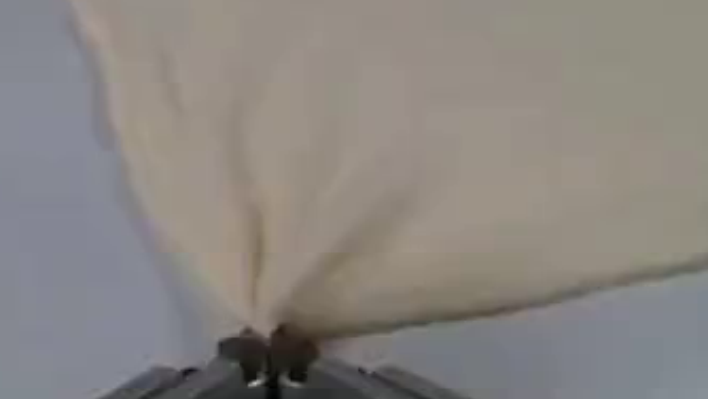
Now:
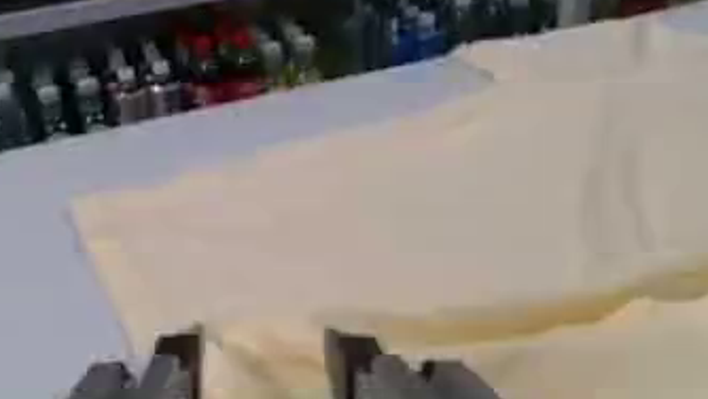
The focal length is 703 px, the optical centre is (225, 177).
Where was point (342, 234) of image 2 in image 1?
[231, 6]
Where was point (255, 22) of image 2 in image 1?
out of view
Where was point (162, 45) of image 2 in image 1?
out of view
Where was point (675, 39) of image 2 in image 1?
out of view
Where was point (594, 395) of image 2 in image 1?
[371, 114]
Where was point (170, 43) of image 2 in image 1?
out of view
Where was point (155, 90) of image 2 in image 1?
out of view
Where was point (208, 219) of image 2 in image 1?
out of view
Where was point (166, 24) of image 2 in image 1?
out of view
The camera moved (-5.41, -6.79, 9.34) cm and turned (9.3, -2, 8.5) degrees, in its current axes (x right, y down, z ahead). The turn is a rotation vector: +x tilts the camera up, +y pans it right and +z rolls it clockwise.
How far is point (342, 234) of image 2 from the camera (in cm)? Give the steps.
Same point in image 1: (231, 6)
Lens distortion: small
With the camera's turn undone = (231, 6) rotated by (-9.3, 2, -8.5) degrees = (239, 122)
Parallax in y = 122 - 234 = -112 px
Pixels from centre = 122 - 177 = -55 px
Depth = (focal length × move down - pixels from centre × move ahead) / parallax = (703 × (-6.79) - (-55) × 9.34) / (-112) = (-4773.37 - (-513.7)) / (-112) = -4259.67 / (-112) = 38.0 cm
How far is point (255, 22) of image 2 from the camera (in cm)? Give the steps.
Same point in image 1: out of view, so can't triangulate
Depth ≈ 149.5 cm
